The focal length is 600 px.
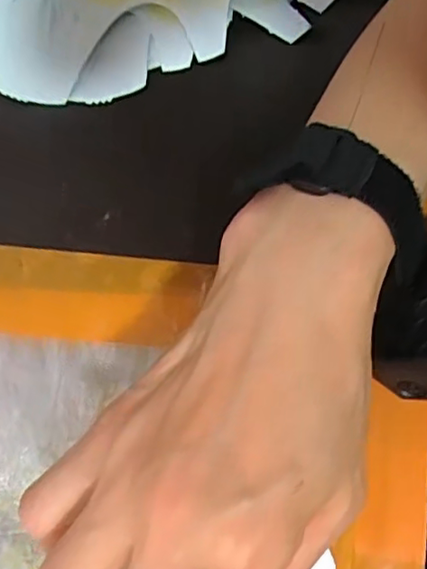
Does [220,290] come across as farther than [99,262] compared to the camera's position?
No

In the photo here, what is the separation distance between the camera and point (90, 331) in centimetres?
26.3

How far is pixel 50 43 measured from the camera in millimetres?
298

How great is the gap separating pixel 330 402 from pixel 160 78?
0.204 m

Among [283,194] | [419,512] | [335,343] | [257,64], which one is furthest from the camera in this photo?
[257,64]

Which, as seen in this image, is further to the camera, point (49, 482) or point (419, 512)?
point (419, 512)

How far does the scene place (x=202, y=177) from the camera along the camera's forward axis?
1.088 ft

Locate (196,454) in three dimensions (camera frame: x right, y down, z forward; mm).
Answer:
(-5, 49, 169)

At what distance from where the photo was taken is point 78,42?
11.82 inches

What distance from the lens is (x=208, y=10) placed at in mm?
307

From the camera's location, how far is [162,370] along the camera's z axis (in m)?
0.198

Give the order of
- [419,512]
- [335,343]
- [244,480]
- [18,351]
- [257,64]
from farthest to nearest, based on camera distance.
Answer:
[257,64], [18,351], [419,512], [335,343], [244,480]

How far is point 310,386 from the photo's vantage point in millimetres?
177

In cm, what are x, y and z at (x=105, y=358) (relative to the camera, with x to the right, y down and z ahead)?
(-4.6, 3.2, 25.6)

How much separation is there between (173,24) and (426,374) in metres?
0.209

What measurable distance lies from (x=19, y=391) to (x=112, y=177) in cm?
13.0

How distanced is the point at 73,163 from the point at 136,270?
8.5cm

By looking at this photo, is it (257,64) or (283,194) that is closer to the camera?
(283,194)

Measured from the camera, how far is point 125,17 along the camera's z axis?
0.306m

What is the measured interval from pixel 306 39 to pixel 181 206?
4.27 inches

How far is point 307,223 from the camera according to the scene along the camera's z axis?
196mm

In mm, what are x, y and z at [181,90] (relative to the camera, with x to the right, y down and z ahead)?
(-16, -99, 315)

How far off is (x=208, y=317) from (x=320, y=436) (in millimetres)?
54
